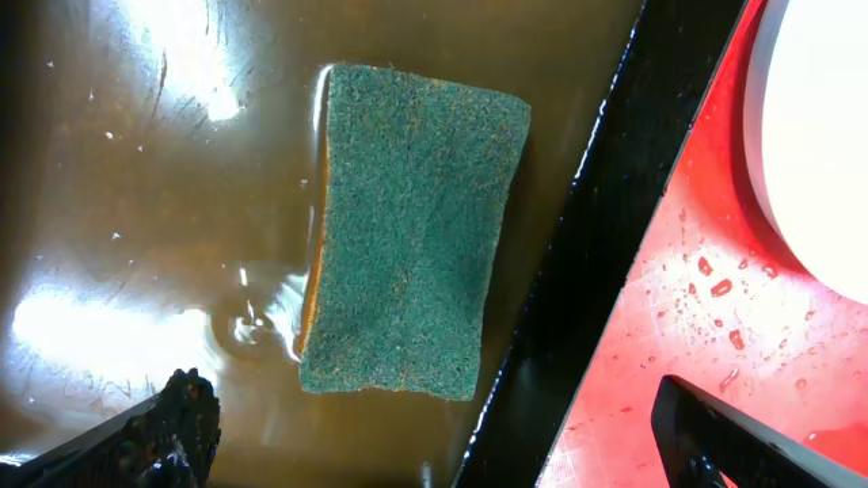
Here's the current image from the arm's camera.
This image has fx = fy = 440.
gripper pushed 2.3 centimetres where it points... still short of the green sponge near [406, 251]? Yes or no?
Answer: yes
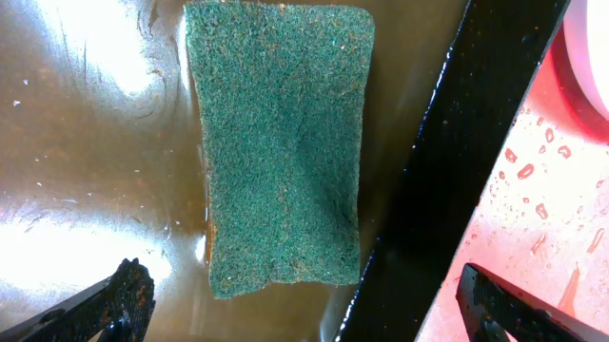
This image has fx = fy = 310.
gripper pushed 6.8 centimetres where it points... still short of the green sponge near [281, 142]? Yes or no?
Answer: no
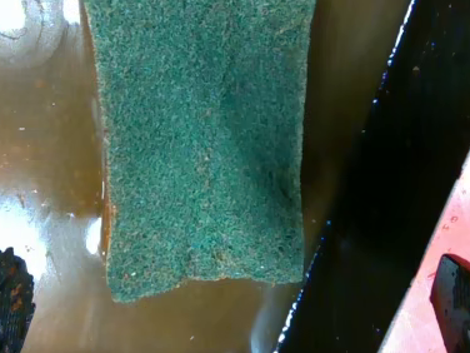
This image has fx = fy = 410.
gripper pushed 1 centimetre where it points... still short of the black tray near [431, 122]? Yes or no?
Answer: yes
